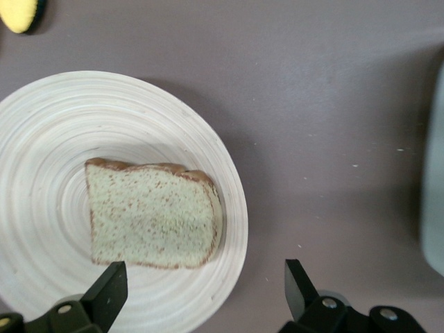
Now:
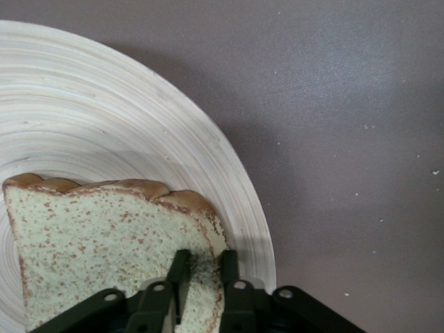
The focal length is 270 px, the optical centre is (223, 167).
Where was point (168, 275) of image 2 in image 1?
on the gripper
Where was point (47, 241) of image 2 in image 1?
[108, 200]
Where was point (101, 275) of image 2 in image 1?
[141, 222]
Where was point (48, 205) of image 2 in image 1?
[111, 176]
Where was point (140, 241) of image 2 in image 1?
[166, 199]
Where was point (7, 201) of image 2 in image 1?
[86, 173]
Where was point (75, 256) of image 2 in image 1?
[125, 209]
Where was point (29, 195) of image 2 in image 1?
[100, 170]
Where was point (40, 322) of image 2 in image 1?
[100, 252]
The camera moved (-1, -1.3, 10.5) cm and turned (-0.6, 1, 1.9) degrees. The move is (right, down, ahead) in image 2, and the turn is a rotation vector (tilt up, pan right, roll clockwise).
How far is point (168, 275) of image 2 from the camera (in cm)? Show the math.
Match in image 1: it moves with the camera, so can't triangulate
Depth by eye ~ 13.1 cm
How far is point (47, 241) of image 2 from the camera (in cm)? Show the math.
Match in image 1: (108, 200)
Lens distortion: small
Without the rotation = (108, 200) rotated by (0.6, -1, -1.9) degrees = (104, 201)
Disparity in x = 104 - 47 = 57 px
Pixels from centre = 104 - 223 = -119 px
Depth = (focal length * move right - pixels from centre * move ahead) / disparity = (270 * (-1) - (-119) * 10.5) / 57 = (-270 - (-1249.5)) / 57 = 979.5 / 57 = 17.2 cm
